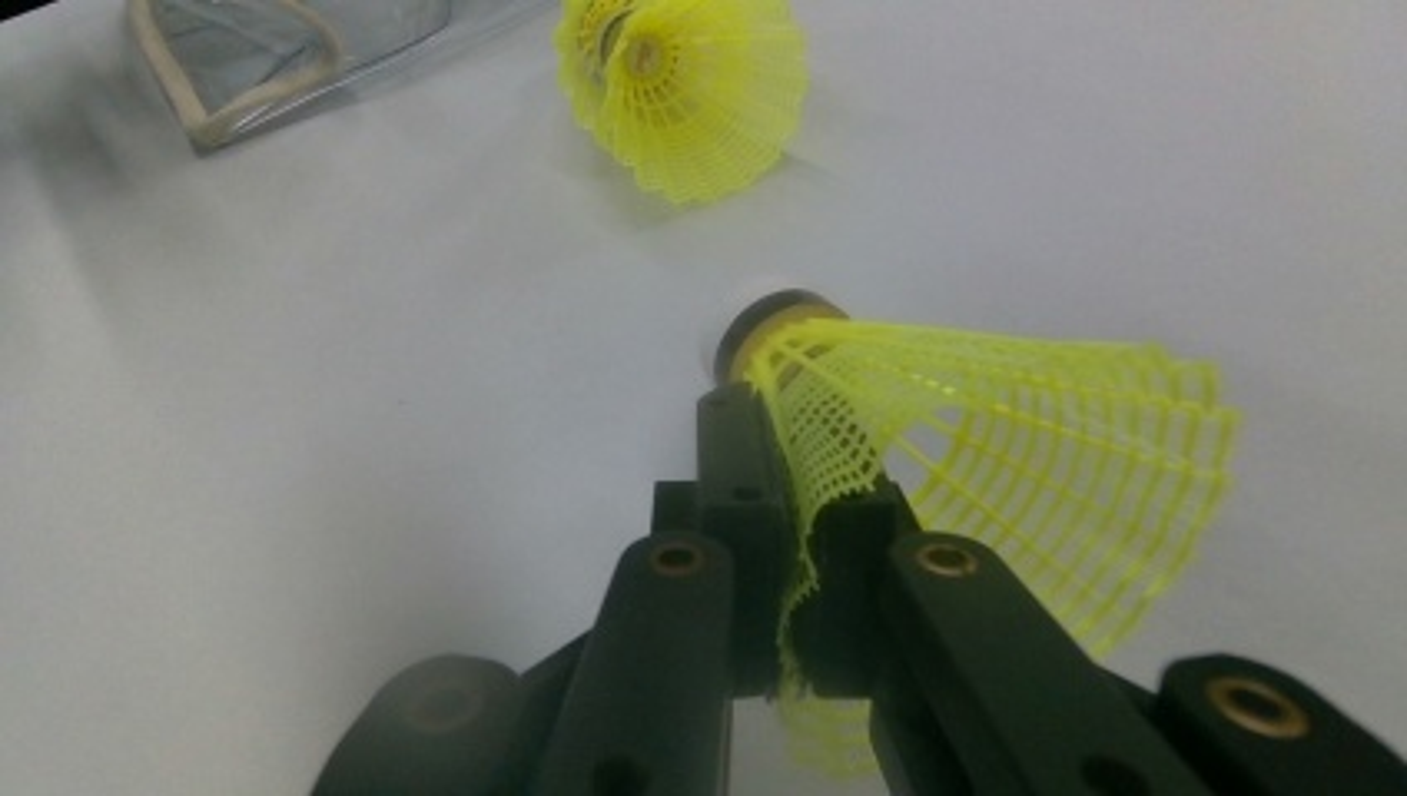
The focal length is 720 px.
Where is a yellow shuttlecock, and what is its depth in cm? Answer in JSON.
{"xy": [681, 74], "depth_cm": 24.1}
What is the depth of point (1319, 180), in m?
0.20
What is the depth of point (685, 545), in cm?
7.4
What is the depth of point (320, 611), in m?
0.17
